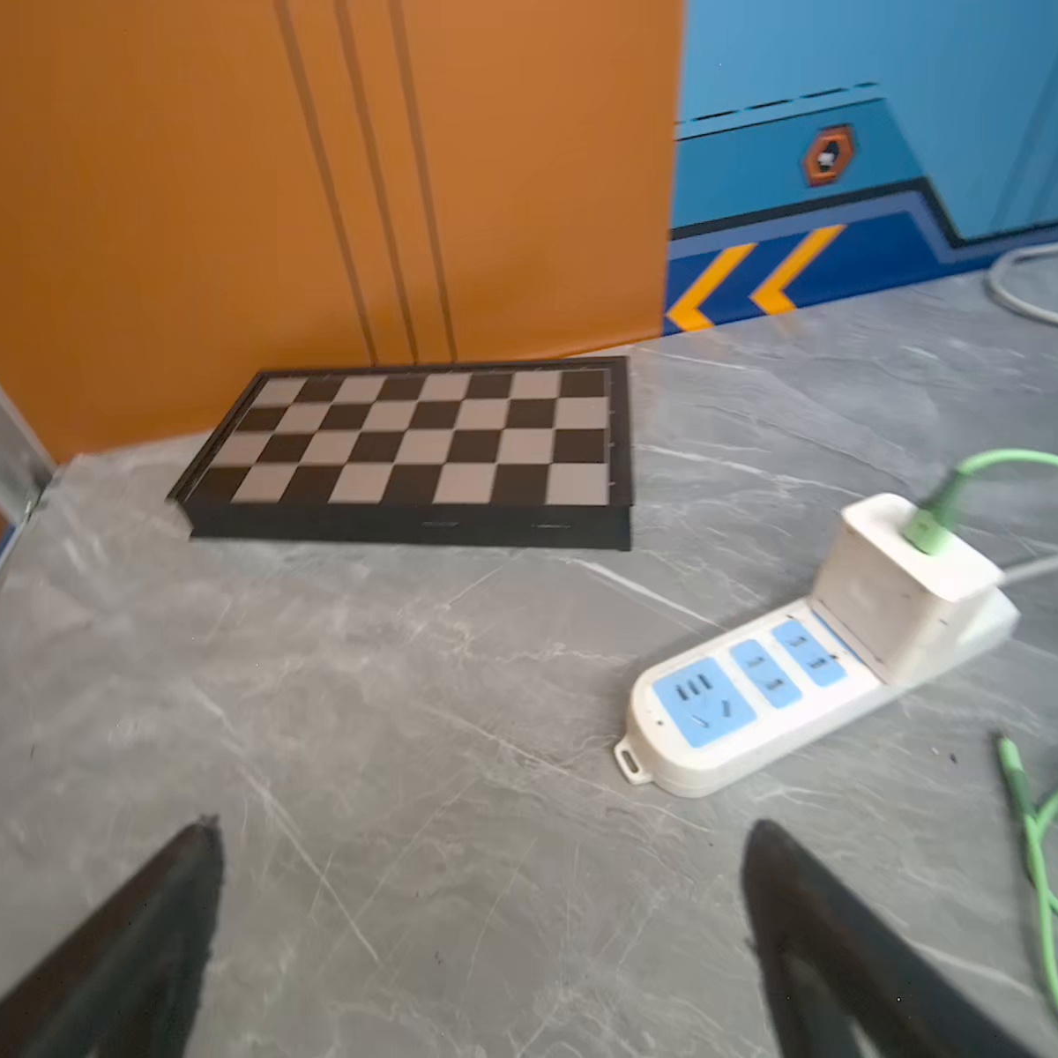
Q: Camera-wise, the power strip or the chessboard, which is closer?
A: The power strip
